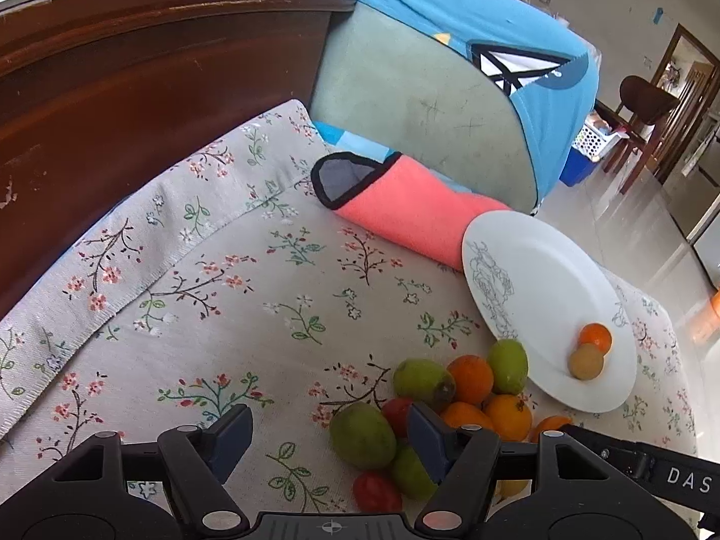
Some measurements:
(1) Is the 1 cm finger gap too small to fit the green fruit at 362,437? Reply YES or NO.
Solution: YES.
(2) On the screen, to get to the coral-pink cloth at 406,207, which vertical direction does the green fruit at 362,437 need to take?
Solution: Up.
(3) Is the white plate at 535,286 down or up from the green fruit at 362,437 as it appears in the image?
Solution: Up.
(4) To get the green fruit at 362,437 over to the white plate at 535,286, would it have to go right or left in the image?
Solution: Right.
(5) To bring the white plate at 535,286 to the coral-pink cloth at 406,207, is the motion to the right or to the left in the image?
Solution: Left.
